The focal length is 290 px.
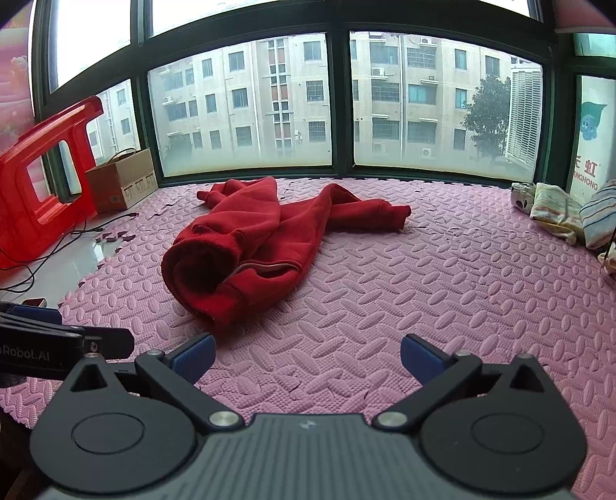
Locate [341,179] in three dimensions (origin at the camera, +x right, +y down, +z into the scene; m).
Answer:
(0.081, -0.209, 0.664)

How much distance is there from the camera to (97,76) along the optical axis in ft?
2.008

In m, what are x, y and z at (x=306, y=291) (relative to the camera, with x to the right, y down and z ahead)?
(-0.001, 0.027, 0.310)

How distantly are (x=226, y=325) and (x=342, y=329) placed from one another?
0.112m

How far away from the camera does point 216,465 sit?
4.1 cm

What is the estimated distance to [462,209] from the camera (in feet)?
1.600

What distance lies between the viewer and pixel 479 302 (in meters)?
0.269

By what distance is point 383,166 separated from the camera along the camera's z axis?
2.328ft

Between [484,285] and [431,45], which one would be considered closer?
[484,285]

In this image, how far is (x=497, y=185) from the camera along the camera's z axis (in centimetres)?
62.8

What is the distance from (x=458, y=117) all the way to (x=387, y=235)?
0.480 metres

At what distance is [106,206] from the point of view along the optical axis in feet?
2.194

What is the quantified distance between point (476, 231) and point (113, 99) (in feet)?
3.613

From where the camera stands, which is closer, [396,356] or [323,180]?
[396,356]

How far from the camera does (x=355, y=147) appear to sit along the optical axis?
0.698m

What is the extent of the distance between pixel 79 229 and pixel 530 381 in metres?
0.878

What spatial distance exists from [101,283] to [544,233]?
29.98 inches

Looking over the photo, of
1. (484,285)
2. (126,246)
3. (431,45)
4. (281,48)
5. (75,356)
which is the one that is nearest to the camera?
(75,356)

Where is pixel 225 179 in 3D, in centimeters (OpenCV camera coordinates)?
(-22.9, -24.3, 75.5)

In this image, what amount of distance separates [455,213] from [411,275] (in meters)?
0.239

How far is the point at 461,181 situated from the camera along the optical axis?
0.654 m

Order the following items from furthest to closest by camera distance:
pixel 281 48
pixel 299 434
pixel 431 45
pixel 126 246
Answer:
pixel 281 48
pixel 431 45
pixel 126 246
pixel 299 434

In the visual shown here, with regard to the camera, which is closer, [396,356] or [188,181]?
[396,356]
